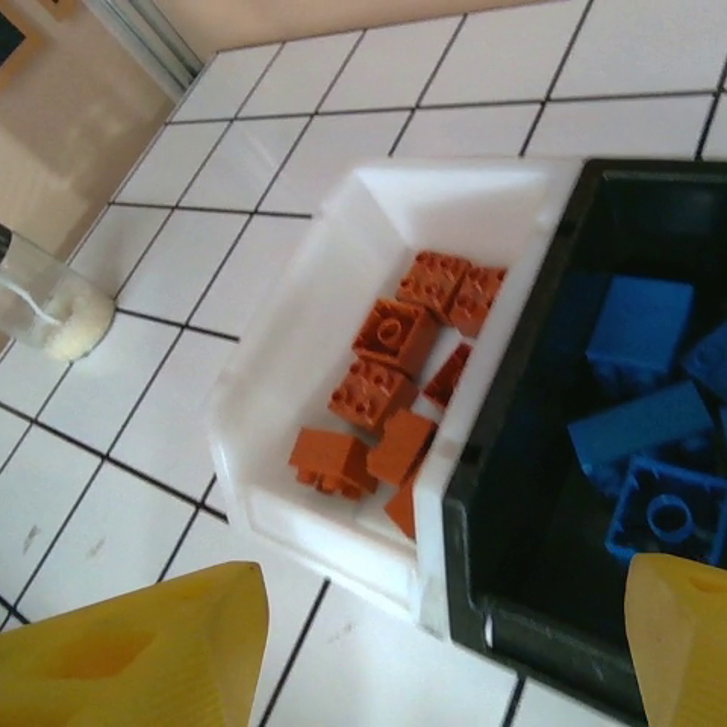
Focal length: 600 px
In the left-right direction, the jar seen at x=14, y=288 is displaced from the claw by 28.2 cm to the left.
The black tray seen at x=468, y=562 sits 10.1 cm from the gripper's fingertips.
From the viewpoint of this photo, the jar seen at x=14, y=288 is 39.8 cm away.
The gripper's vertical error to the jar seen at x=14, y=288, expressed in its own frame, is 5.6 cm down.
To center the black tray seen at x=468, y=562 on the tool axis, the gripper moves 1.0 cm to the right and 6.7 cm down.
